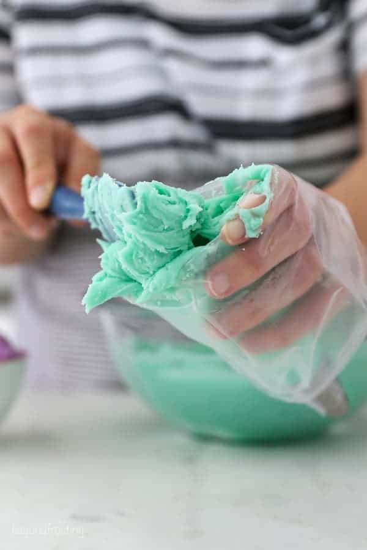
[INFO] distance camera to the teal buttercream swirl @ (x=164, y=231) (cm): 68.0
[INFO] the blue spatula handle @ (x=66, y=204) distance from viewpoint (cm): 92.8
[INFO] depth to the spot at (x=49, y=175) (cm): 94.5
